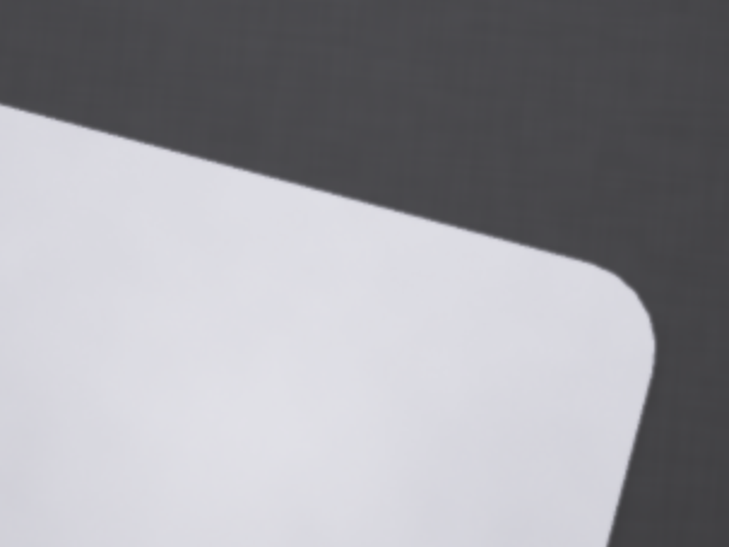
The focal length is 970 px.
> Looking at this photo, what's the depth of the point at [645, 278] (inches)? A rough figure will do. Leave out the unit.
6
> Say the depth of the point at [446, 374]. (Unit: inches) A rough figure will do. Leave out the unit.
6
> What's the straight distance from the point at [523, 100] over to the point at [446, 374] (inches)? A rough figure will do. Leave out the unit.
2
